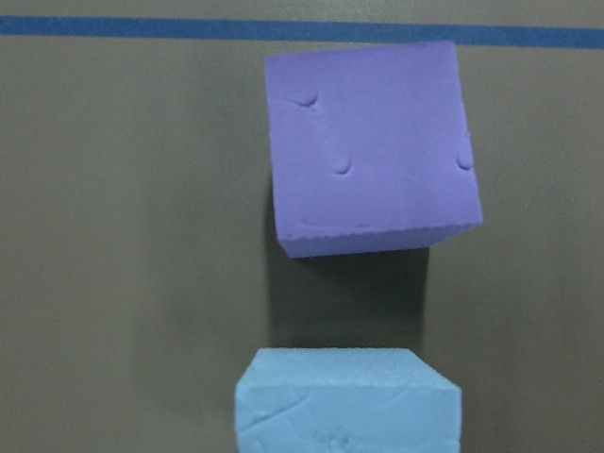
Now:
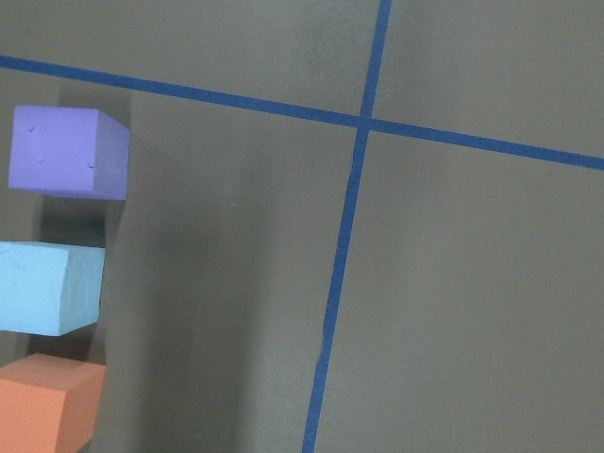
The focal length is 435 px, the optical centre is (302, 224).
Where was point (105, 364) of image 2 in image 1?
out of view
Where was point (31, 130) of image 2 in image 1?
[310, 104]
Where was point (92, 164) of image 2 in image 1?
[466, 161]
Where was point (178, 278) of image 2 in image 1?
[567, 392]
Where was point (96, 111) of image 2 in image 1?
[451, 46]
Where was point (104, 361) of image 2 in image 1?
out of view
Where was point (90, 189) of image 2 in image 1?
[476, 218]
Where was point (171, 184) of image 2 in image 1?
[511, 204]
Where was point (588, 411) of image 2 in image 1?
out of view
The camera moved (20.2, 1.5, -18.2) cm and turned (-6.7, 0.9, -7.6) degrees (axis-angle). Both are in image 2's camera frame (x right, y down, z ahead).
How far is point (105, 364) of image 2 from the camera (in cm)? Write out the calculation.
Match in image 1: out of view, so can't triangulate
Depth by eye ≈ 36.6 cm
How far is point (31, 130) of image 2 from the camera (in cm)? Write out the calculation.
Match in image 1: (310, 104)
Lens distortion: small
Corrected for the turn = (310, 104) rotated by (6.7, -0.9, 7.6) degrees = (323, 49)
Shift in x = 323 - 31 = 292 px
Pixels from centre = 323 - 302 = 21 px
Depth = (focal length · move right - pixels from centre · move ahead) / shift = (435 · 20.2 - 21 · (-18.2)) / 292 = (8787 - (-382.2)) / 292 = 9169.2 / 292 = 31.4 cm
